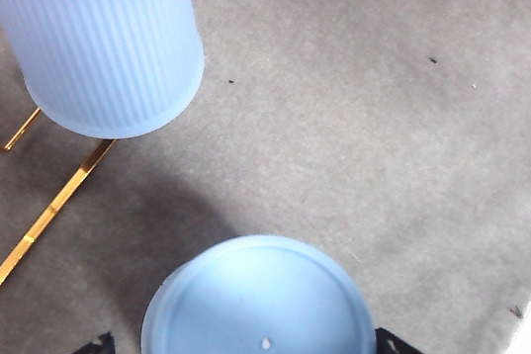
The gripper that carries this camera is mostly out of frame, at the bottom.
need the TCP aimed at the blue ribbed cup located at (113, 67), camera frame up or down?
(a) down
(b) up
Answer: (b) up
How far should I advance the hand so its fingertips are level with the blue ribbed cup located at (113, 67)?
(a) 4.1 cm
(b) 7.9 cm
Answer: (b) 7.9 cm
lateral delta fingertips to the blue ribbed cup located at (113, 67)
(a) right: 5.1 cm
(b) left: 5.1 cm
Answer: (b) left: 5.1 cm
